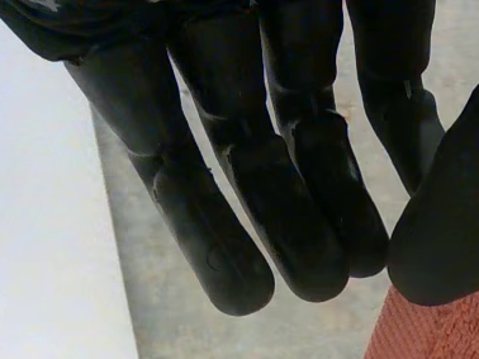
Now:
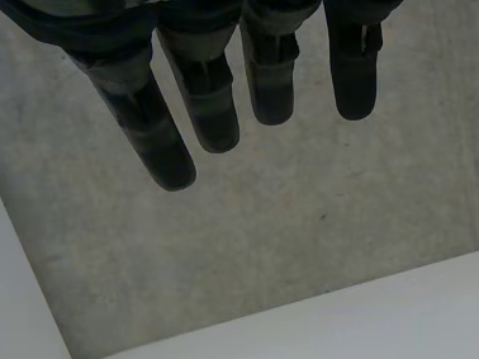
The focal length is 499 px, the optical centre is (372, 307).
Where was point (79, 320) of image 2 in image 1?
out of view
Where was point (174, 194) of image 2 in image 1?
[276, 309]
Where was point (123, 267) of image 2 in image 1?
out of view
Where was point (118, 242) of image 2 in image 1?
[220, 350]
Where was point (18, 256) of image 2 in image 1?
[131, 357]
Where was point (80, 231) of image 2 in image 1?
[188, 337]
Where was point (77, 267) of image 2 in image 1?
out of view
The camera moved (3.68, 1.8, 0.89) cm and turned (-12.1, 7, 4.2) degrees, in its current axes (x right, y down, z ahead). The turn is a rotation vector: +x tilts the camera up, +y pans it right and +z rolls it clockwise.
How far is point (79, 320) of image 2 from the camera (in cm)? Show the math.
In image 1: out of view, so can't triangulate
Depth by eye ≈ 62.6 cm
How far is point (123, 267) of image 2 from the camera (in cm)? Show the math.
In image 1: out of view, so can't triangulate
Depth by eye ≈ 62.3 cm
